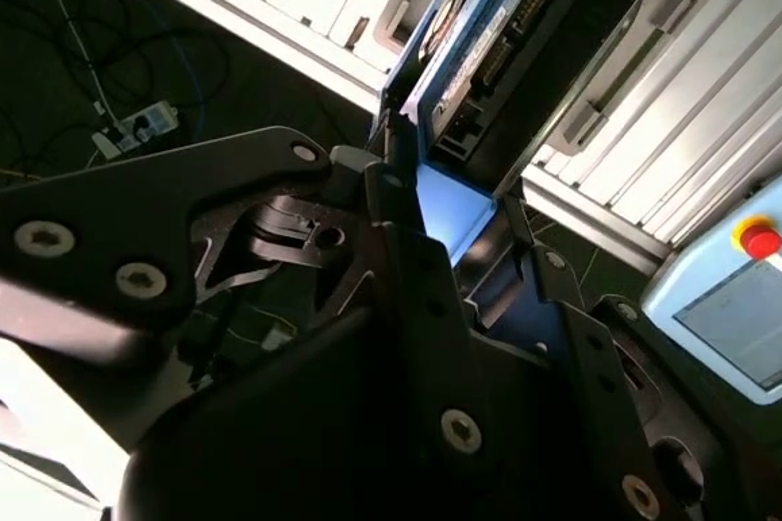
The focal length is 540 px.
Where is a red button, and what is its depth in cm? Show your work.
Location: (761, 242)
Edges: (748, 254), (773, 229)
Span in pixels = √((773 − 748)² + (254 − 229)²) = 35 px
Real span ≈ 2.8 cm
Distance from the camera = focal length × real span / span in pixels = 540 × 2.8 / 35 = 43.2 cm
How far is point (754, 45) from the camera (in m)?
0.426
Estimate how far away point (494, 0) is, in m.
0.136
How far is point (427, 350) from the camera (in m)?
0.074
